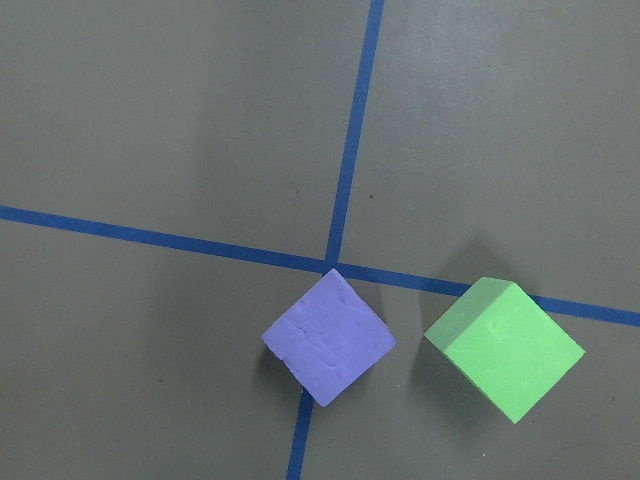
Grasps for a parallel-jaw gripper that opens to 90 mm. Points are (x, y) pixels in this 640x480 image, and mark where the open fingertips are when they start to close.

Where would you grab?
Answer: [[452, 386], [540, 298]]

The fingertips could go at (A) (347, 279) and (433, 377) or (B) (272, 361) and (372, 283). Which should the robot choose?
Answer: B

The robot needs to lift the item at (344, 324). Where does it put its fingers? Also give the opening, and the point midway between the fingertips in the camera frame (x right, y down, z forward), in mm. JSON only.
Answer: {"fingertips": [[283, 371], [374, 288]], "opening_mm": 83, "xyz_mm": [6, 62, 311]}

